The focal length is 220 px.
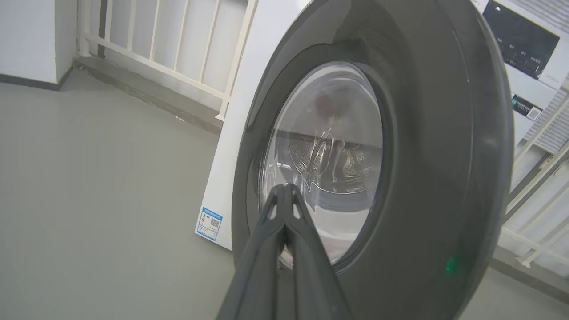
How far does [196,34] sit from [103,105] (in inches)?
24.46

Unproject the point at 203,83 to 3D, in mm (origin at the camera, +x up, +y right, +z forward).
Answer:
(418, -463, 1228)

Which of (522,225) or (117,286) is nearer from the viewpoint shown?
(117,286)

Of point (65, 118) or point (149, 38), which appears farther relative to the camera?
point (149, 38)

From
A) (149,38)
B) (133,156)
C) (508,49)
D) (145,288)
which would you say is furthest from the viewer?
(149,38)

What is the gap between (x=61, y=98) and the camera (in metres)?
1.021

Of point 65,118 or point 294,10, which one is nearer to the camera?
point 294,10

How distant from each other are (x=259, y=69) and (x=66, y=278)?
60.1 centimetres

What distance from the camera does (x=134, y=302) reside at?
45.0cm

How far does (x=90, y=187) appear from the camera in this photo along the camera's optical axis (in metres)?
0.654

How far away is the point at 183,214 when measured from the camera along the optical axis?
27.89 inches

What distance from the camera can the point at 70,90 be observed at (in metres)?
1.118

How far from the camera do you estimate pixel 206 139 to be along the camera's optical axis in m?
1.209

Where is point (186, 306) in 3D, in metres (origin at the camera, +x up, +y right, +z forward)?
(-0.339, -0.223, 0.482)

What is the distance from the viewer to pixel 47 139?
2.463 ft

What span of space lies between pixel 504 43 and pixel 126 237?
935 mm

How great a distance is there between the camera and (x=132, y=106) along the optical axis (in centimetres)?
122.5

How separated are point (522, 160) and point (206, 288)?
1.736 metres

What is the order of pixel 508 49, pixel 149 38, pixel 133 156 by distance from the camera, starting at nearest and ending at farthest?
pixel 508 49, pixel 133 156, pixel 149 38

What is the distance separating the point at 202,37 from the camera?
112.9cm

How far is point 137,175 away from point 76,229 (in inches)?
10.81

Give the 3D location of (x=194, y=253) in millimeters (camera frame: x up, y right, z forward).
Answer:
(-270, -255, 607)

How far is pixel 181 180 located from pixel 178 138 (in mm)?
358
